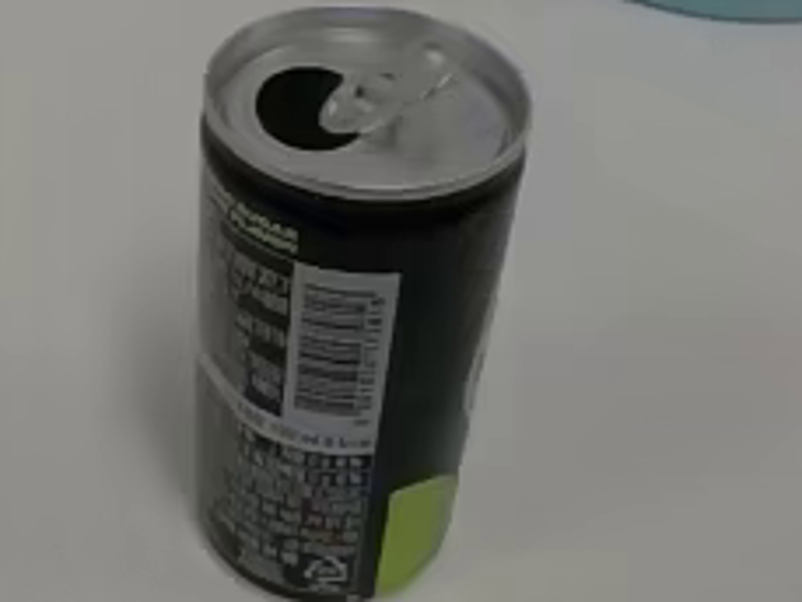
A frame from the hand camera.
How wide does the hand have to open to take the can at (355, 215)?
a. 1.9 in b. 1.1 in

a. 1.9 in

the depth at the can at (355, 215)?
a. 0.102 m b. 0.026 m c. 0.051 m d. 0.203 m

d. 0.203 m

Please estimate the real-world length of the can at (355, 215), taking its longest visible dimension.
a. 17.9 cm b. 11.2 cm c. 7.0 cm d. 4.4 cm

b. 11.2 cm

